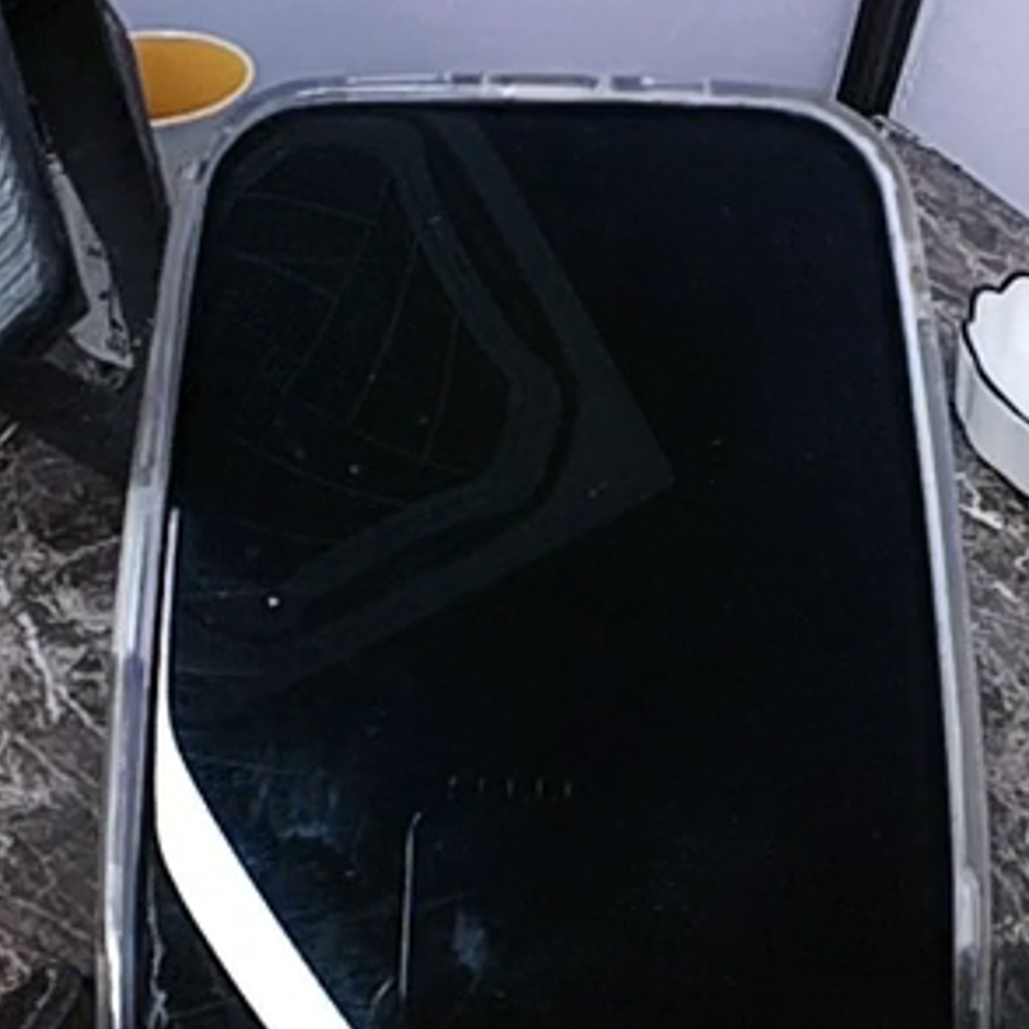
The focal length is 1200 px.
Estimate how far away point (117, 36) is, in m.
0.16
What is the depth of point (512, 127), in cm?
11.8
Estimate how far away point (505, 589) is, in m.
0.10
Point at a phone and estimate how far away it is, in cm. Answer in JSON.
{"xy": [551, 918], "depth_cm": 8.8}
